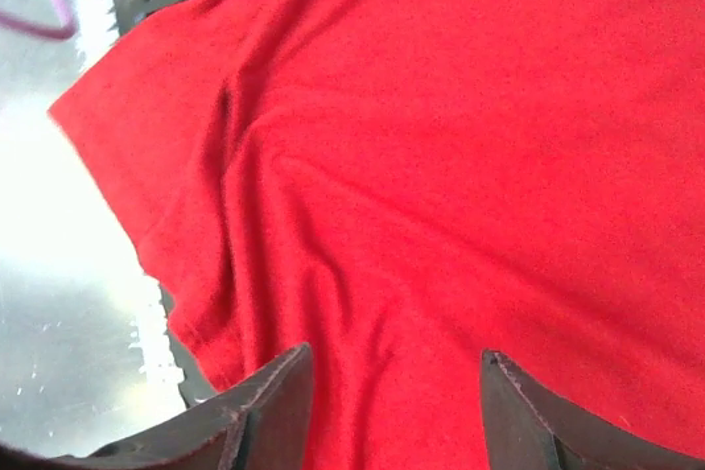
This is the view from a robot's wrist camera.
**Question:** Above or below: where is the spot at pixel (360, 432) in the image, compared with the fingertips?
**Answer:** below

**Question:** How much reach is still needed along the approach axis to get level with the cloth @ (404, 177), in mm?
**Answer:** 172 mm

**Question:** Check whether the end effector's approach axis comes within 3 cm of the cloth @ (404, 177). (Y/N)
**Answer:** N

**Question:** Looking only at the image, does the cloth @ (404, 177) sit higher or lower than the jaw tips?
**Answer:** higher

